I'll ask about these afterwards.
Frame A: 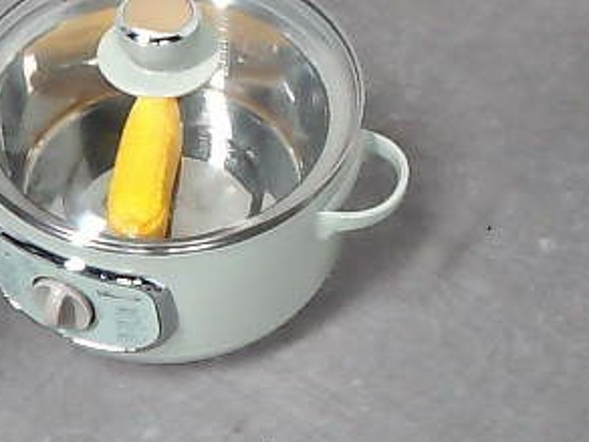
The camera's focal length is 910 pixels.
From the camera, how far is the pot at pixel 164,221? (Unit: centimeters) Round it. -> 56 cm
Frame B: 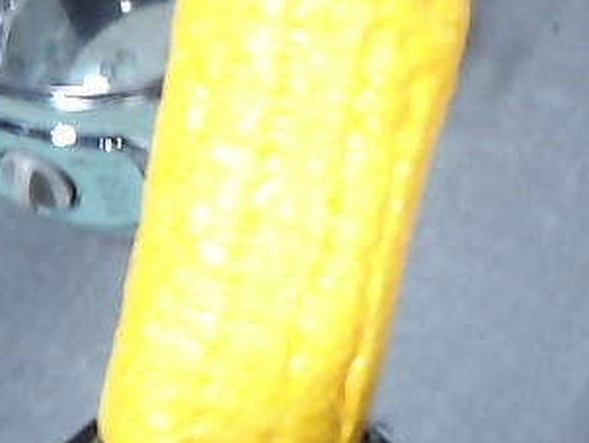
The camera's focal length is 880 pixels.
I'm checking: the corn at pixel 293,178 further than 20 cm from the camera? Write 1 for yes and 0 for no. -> 0
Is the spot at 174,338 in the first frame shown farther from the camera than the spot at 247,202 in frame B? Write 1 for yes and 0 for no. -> 1
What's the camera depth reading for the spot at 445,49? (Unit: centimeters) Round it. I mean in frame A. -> 78 cm
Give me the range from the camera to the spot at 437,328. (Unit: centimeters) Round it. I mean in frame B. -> 46 cm
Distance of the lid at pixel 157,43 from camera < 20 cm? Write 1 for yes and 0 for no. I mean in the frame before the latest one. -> 0
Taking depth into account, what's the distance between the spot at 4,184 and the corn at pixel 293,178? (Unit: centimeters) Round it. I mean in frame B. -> 35 cm
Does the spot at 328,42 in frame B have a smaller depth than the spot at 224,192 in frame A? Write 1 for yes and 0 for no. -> 1
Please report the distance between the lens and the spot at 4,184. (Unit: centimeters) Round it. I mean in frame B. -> 43 cm
